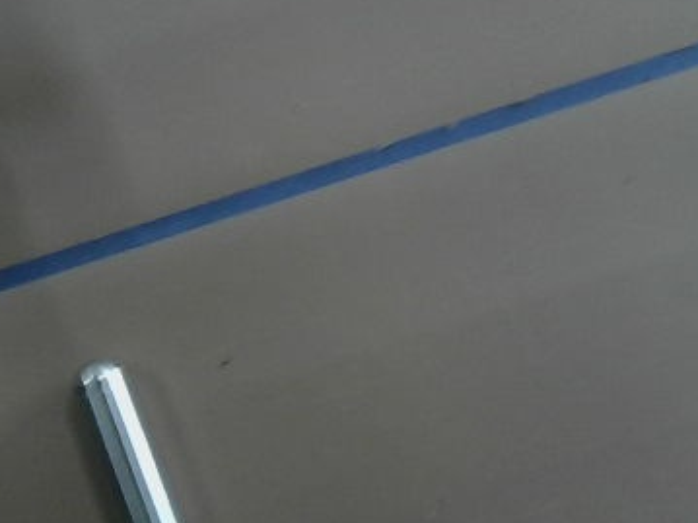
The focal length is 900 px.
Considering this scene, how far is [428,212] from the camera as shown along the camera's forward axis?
40.3 centimetres

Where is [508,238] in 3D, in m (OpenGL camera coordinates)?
(0.070, 0.010, -0.403)

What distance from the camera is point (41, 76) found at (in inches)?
15.92

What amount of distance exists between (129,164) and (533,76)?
0.183m

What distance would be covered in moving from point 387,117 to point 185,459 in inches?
7.02

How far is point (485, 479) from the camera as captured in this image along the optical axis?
40.3 cm

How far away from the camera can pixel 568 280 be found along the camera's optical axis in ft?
1.322

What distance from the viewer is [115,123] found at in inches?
15.92

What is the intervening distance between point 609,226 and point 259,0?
18.4 centimetres

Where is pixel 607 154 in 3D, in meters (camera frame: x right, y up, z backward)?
(0.113, 0.047, -0.403)

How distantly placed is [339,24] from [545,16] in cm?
9.0

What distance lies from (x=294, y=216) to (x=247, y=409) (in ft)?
0.292

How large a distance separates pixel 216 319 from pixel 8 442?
111mm

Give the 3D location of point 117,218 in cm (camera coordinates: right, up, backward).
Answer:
(-10.4, 1.9, -40.5)

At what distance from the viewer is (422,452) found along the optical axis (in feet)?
1.324

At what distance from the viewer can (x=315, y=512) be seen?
40.4 cm

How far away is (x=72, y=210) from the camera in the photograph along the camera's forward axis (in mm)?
405

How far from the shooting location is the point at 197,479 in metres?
0.404
